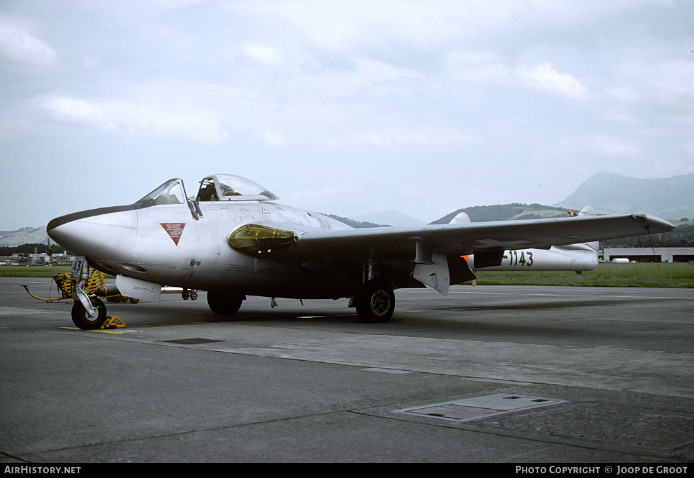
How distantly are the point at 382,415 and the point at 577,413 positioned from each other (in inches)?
54.9

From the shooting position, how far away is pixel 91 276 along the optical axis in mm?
10883

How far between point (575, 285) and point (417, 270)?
20314 millimetres

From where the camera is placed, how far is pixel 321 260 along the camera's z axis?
13039mm

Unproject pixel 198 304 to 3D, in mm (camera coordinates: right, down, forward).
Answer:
(-4538, 1994, 19000)

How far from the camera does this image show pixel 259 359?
720 centimetres

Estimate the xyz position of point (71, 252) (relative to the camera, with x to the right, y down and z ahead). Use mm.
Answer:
(-4769, 235, 10734)

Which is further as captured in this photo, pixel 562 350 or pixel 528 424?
pixel 562 350

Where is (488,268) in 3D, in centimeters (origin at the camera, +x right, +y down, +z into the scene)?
(376, 77, 1641)

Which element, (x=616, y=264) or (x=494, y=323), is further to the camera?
(x=616, y=264)

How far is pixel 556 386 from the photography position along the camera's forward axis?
18.2ft

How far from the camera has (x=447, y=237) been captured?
11570 millimetres

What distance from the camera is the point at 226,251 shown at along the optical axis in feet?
39.3

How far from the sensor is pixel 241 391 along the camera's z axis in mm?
5293

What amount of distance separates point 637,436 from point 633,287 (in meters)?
27.6

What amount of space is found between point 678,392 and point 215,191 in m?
9.38

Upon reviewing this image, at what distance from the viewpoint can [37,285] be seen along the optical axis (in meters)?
31.0

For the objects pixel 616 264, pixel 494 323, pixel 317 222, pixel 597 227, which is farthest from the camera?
pixel 616 264

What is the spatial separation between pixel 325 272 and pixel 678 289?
2015 cm

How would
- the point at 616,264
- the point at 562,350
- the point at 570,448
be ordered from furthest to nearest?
the point at 616,264 > the point at 562,350 > the point at 570,448

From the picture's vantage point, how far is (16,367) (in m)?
6.53

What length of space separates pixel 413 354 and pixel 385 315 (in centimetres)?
485

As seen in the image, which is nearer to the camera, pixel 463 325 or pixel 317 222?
pixel 463 325
